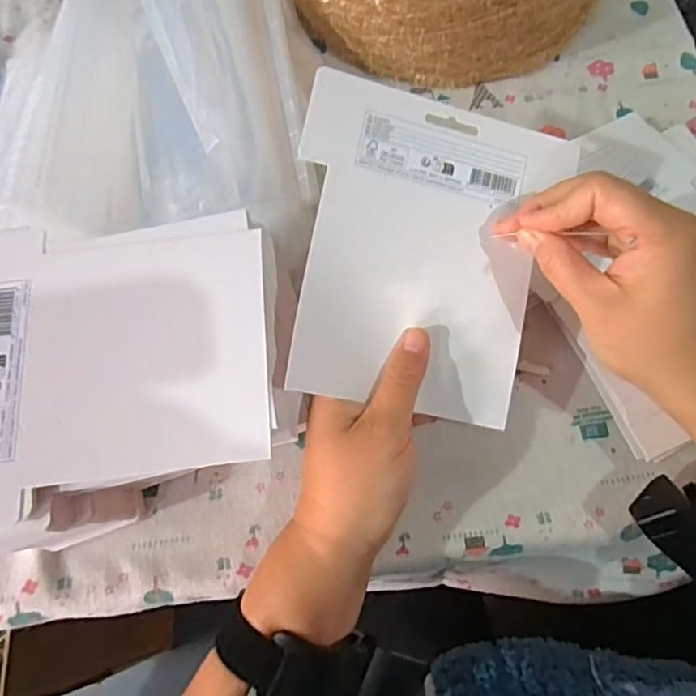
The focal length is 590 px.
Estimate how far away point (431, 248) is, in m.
0.328
